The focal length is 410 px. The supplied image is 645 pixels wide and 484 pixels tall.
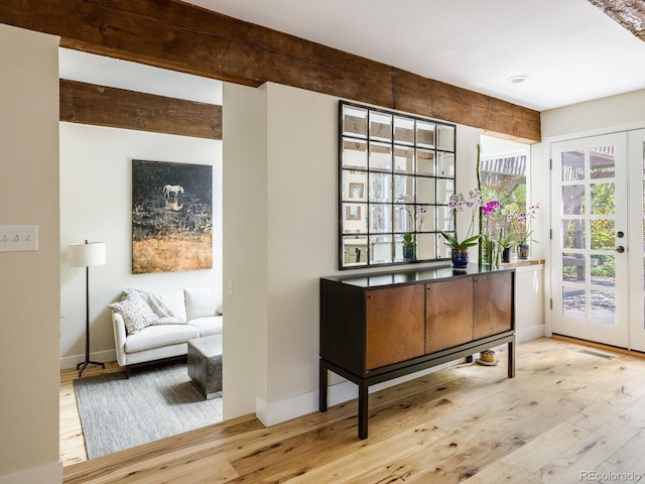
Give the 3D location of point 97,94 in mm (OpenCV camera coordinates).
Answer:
(-2119, -1389, 3863)

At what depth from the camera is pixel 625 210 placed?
3.87 metres

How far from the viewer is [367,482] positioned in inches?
77.5

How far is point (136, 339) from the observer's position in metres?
4.12

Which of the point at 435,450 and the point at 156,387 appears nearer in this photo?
the point at 435,450

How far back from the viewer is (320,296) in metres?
2.72

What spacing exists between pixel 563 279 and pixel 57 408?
4.52m

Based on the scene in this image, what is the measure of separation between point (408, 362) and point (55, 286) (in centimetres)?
199

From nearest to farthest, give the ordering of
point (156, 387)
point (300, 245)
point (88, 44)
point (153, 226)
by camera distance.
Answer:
1. point (88, 44)
2. point (300, 245)
3. point (156, 387)
4. point (153, 226)

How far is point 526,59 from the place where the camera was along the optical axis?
3.03 m

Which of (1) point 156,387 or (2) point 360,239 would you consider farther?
(1) point 156,387

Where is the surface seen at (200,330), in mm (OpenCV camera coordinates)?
(-1340, 965, 4496)

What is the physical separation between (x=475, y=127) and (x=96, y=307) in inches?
170

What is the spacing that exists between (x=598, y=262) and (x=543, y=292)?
0.64 metres

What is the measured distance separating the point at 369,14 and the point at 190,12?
987mm

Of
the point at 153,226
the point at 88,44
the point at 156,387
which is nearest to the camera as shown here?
the point at 88,44

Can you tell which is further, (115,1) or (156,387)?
(156,387)

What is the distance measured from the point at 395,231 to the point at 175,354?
2.76 m

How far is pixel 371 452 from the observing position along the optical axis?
7.32 ft

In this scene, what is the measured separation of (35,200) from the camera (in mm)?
1905

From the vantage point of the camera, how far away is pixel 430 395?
2.96 m

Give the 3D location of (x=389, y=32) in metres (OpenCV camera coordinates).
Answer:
(0.42, -1.30, 2.56)

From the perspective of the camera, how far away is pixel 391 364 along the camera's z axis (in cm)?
250
